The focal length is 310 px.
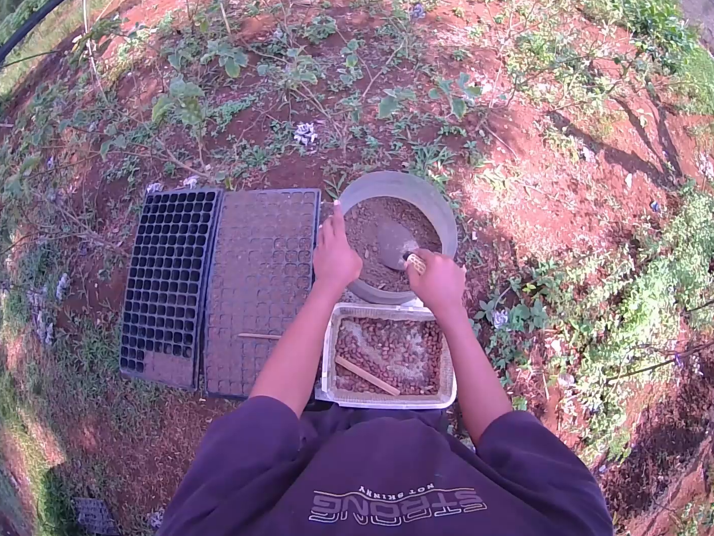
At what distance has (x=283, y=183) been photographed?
1565 mm

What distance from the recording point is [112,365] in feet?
4.549

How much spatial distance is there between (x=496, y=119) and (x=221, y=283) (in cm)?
192.8

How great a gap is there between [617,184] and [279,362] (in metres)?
2.674

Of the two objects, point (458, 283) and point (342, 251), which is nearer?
point (458, 283)

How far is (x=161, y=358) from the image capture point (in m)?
0.661

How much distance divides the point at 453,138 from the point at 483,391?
1642 millimetres

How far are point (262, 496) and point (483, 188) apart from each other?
5.810 feet

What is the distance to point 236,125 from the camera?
180.8cm

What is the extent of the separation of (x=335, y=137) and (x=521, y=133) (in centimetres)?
120.8

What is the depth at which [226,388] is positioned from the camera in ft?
2.118

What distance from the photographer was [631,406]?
116.9 cm

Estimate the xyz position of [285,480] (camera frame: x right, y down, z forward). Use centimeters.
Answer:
(-6.8, 19.4, 23.0)

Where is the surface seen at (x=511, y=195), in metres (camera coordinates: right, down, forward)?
(0.922, -0.442, 1.666)

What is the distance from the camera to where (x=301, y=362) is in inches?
15.82

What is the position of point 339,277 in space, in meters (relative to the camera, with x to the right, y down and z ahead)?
(-0.028, 0.015, 0.516)

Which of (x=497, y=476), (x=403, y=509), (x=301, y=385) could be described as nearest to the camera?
(x=403, y=509)

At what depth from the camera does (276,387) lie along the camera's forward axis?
0.360m

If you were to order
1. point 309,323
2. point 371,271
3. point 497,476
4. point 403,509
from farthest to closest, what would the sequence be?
point 371,271, point 309,323, point 497,476, point 403,509

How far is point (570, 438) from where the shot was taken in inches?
45.07

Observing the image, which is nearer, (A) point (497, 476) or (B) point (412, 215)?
(A) point (497, 476)

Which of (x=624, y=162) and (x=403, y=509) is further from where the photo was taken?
(x=624, y=162)

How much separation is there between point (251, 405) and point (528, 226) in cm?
175.6
